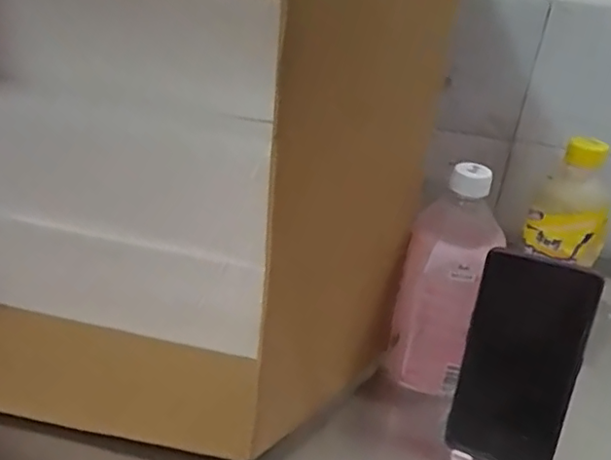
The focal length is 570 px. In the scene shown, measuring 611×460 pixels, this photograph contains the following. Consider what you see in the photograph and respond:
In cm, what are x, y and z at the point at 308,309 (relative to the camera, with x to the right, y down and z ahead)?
(0.2, 5.4, 38.4)

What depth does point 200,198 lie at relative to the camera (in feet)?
3.32

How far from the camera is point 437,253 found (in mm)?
445

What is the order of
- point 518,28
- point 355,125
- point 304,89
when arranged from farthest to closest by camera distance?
point 518,28 → point 355,125 → point 304,89

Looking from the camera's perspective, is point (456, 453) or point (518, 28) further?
point (518, 28)

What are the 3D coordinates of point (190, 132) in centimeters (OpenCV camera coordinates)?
(-18.8, -15.9, 92.4)

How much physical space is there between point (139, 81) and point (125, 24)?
8.1 cm

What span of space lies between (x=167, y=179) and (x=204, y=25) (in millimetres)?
249

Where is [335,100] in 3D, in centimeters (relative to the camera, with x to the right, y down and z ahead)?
(1.7, -7.5, 33.0)

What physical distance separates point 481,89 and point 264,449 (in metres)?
0.44

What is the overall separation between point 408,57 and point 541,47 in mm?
313

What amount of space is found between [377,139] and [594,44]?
35.8 cm

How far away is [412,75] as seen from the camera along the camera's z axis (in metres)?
0.37

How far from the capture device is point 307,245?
0.36m

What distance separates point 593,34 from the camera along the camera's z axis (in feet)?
1.92

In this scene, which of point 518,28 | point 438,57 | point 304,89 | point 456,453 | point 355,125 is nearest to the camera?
point 304,89

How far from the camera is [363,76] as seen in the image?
0.34 meters

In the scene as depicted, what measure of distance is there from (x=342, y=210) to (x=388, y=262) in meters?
0.10

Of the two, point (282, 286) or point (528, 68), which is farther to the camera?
point (528, 68)

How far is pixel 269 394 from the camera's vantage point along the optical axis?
1.274 feet

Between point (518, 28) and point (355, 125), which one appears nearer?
point (355, 125)

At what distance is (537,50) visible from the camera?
60.3 centimetres

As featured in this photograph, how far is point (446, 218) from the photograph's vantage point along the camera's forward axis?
470 mm
